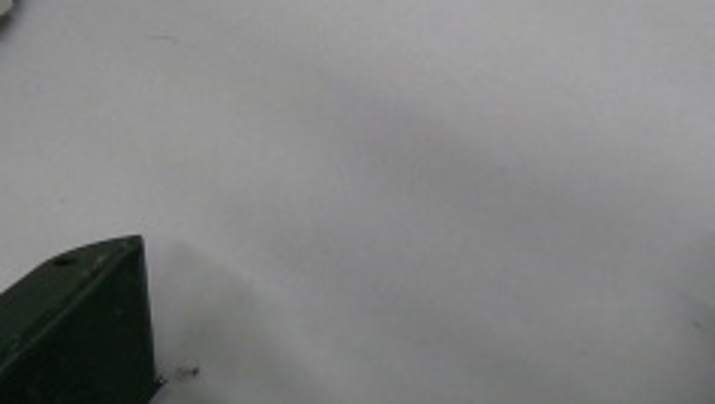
depth to the surface at <306, 4>	5.4 inches
distant one of the surface at <209, 88>, the surface at <98, 348>	the surface at <209, 88>
measured depth of the surface at <532, 293>	4.2 inches
the surface at <396, 381> z distance from camera	4.0 inches
